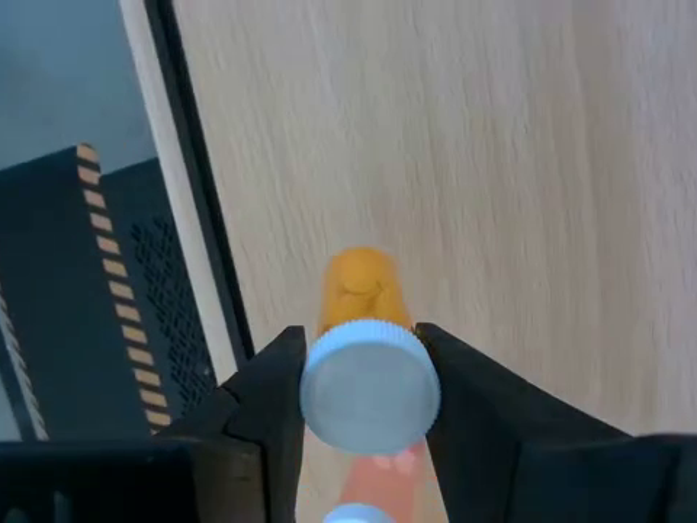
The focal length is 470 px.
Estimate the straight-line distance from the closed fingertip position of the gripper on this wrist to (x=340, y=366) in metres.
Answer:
0.027

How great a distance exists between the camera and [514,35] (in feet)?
0.494

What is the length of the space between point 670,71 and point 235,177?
144 millimetres

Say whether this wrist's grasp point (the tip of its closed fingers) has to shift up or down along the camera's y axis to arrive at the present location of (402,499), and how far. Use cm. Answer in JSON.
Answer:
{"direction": "down", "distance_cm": 6.8}

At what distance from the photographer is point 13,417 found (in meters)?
1.420

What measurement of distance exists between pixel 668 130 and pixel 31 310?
155.1 cm

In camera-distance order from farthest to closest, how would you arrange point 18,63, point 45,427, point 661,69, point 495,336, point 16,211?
point 45,427 → point 16,211 → point 18,63 → point 495,336 → point 661,69

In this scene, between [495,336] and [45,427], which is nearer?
[495,336]

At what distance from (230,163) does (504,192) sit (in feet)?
0.328

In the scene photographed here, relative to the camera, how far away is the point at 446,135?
161 mm

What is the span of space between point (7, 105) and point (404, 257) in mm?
1424

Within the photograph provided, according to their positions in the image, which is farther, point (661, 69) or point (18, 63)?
point (18, 63)

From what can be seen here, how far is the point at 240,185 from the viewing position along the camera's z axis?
0.589 ft

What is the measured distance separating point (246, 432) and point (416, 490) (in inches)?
5.55

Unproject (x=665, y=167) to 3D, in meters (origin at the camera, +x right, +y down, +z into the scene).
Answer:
(0.096, -0.028, 0.149)

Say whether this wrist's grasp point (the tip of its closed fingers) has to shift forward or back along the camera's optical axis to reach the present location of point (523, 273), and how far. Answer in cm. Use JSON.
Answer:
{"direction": "forward", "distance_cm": 5.4}

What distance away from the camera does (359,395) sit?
0.085 m

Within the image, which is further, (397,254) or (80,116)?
(80,116)

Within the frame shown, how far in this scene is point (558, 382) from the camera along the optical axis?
16.9 cm

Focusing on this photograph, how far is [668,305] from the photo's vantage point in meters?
0.156

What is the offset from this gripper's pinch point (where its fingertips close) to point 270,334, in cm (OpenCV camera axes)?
(-3.4, 1.0, 8.0)

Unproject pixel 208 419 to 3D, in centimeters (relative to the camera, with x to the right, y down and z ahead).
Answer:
(-1.9, 2.1, 6.2)

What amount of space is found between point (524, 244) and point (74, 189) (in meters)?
1.302

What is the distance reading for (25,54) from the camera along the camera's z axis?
3.656ft

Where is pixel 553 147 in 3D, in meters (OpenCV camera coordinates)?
(0.065, -0.036, 0.155)

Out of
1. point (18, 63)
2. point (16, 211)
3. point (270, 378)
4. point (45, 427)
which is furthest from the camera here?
point (45, 427)

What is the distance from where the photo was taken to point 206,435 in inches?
2.26
